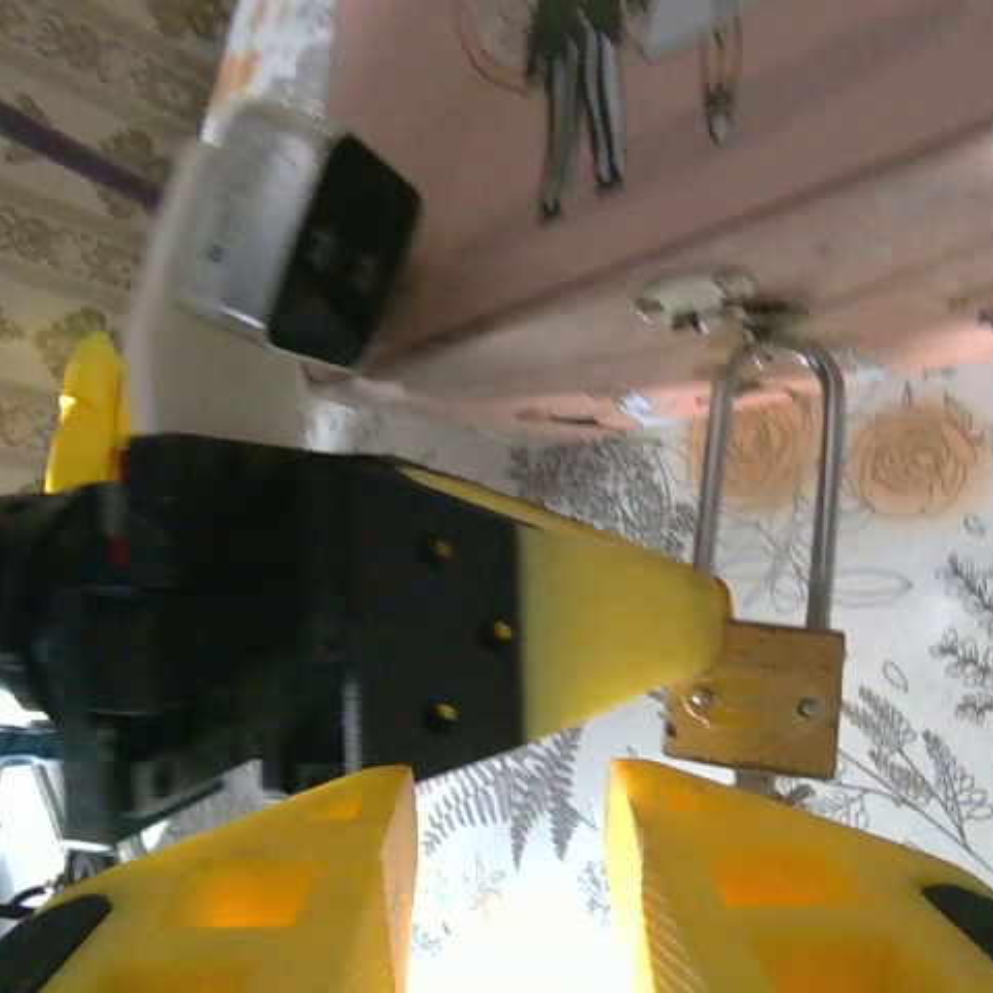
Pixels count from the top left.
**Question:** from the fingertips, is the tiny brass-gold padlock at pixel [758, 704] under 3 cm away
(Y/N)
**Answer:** N

